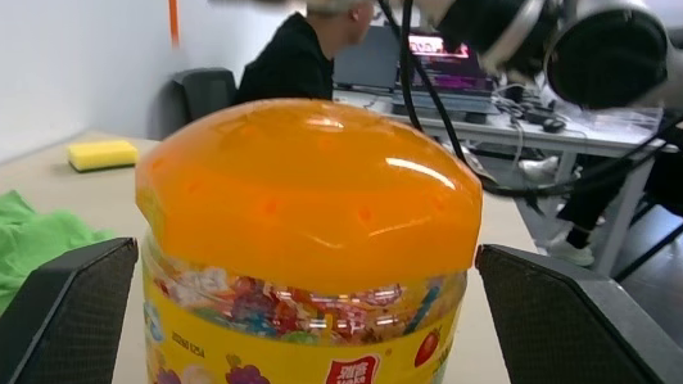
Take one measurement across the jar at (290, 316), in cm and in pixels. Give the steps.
Physical span ≈ 12.2 cm
Edges: (144, 316), (458, 316)
Apparent span = 458 - 144 = 314 px
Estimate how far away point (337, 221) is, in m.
0.15
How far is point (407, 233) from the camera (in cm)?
15.5
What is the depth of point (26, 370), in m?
0.06
